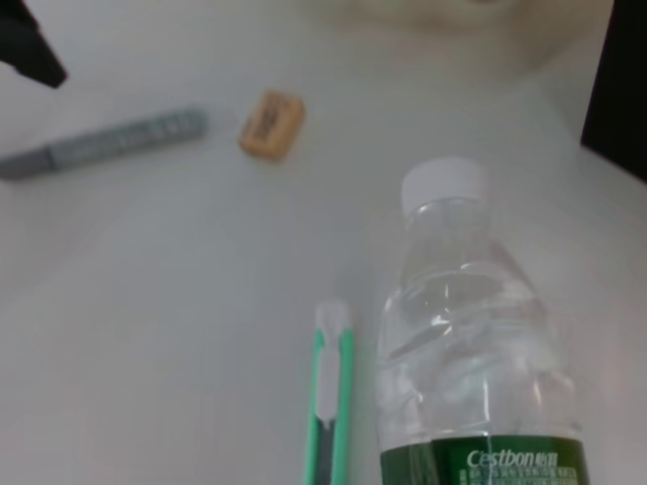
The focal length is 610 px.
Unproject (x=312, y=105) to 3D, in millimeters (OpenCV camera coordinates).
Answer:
(-9, -71, 314)

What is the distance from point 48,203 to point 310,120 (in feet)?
0.47

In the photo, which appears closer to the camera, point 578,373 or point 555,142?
point 578,373

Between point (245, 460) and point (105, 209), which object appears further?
point (105, 209)

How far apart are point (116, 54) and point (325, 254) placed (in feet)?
0.62

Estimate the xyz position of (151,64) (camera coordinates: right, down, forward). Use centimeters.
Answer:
(-10.2, -10.2, 35.0)

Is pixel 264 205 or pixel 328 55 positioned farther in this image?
pixel 328 55

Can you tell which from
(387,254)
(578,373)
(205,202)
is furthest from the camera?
(205,202)

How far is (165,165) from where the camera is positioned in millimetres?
316

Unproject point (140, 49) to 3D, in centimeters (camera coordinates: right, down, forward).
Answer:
(-11.0, -11.3, 35.8)

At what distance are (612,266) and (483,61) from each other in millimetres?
121

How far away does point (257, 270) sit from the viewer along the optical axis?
0.909 ft

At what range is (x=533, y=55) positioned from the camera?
301 mm

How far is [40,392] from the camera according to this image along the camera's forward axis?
0.27m

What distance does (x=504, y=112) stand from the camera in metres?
0.29

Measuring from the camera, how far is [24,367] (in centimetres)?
27.7

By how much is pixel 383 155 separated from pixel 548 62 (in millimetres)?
92

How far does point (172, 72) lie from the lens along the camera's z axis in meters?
0.34

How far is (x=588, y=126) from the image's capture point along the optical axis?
26.1 centimetres

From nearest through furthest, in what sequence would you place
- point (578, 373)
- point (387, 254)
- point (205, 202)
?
point (578, 373) < point (387, 254) < point (205, 202)

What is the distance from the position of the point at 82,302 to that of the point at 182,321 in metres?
0.05

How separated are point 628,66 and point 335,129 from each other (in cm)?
13.4

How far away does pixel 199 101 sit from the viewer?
1.085 ft
